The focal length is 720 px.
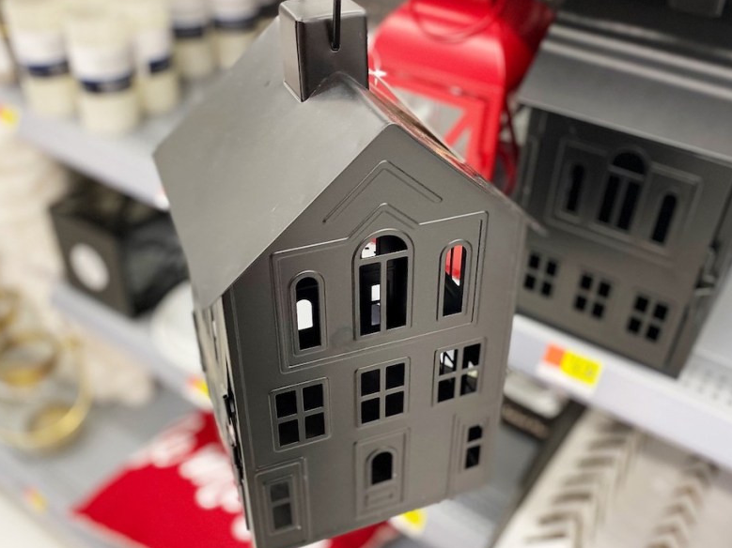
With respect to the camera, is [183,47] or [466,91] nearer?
[466,91]

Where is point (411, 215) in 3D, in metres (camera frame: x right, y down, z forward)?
(0.02, -0.03, 0.34)

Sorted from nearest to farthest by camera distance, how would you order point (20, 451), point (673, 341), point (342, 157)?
point (342, 157) < point (673, 341) < point (20, 451)

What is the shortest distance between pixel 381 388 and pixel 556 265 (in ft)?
1.45

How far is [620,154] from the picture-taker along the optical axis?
2.23ft

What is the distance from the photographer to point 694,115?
62cm

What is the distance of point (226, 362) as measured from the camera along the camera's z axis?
0.37 metres

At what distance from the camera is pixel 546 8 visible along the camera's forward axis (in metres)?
0.79

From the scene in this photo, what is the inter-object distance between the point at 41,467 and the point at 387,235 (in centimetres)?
158

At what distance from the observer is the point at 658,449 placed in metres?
1.09

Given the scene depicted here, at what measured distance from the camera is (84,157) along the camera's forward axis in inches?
45.8

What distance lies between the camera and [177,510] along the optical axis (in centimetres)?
136

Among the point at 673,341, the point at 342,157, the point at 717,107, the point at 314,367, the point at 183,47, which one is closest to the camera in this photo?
the point at 342,157

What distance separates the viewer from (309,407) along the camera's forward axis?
39 centimetres

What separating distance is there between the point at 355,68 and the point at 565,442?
87cm

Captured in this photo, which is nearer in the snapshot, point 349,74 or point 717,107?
point 349,74

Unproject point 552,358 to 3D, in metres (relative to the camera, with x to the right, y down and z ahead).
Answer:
(0.21, 0.09, 0.80)

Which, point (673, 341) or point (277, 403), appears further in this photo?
point (673, 341)

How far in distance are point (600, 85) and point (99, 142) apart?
786 millimetres

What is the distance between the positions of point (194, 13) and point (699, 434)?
100 cm

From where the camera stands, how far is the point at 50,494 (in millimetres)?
1594

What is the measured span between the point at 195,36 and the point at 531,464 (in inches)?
36.3

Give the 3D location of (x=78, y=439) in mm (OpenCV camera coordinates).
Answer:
(-677, 391, 1697)
